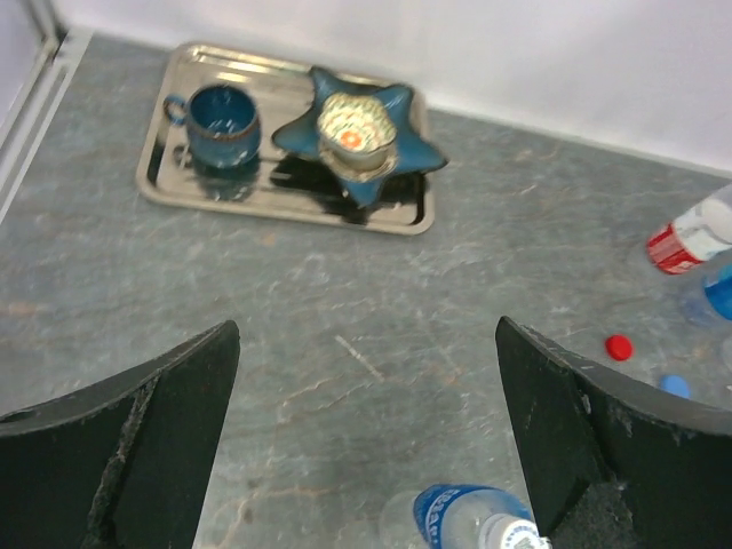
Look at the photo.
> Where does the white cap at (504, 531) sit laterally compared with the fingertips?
3 inches right.
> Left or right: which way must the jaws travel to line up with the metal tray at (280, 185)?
Left.
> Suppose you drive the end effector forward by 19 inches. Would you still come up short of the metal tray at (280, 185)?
No.
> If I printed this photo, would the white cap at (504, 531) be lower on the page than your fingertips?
Yes.
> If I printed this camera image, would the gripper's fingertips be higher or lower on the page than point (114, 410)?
Higher.
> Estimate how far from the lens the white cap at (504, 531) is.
9 inches.
